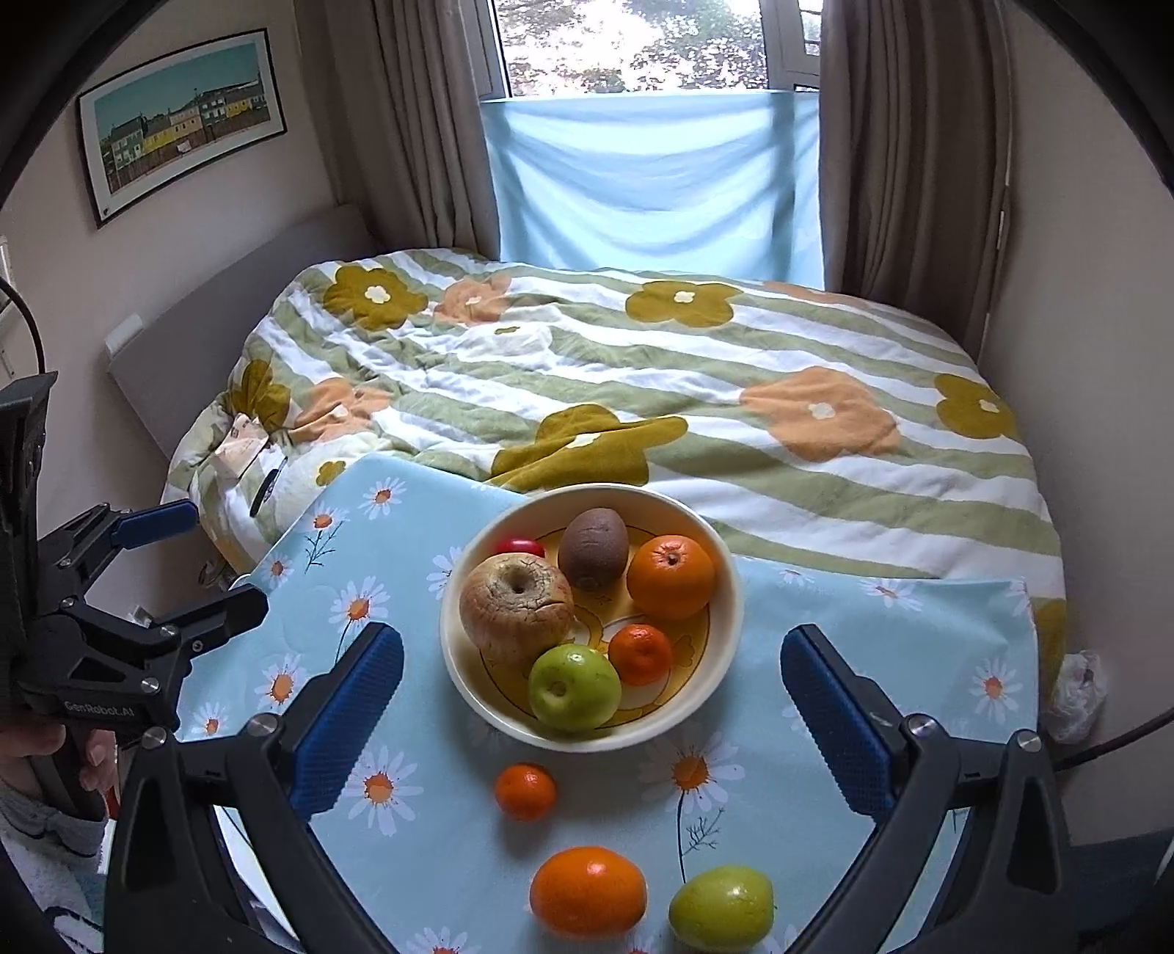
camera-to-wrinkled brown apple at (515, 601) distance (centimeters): 25.1
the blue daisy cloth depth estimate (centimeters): 21.9
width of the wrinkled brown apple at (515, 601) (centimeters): 6.7
